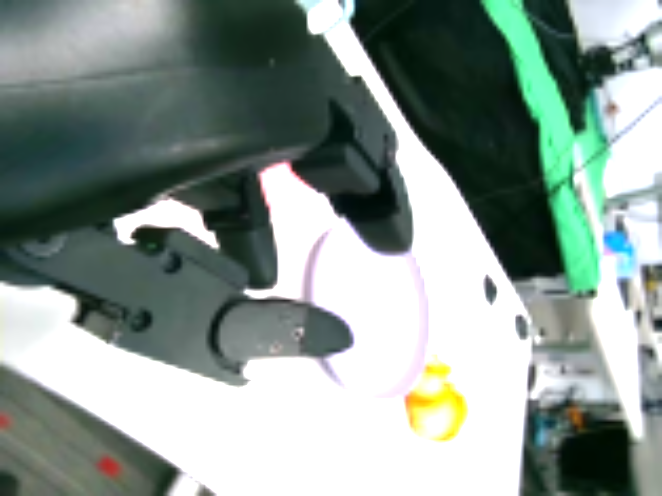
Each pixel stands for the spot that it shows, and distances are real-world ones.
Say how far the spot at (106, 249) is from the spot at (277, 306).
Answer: 4.9 cm
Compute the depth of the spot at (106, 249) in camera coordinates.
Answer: 7.6 cm
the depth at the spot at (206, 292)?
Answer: 9.5 cm
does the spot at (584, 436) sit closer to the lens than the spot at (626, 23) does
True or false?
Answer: False
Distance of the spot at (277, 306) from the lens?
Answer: 11.4 cm
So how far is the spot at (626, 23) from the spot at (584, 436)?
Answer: 215.1 cm
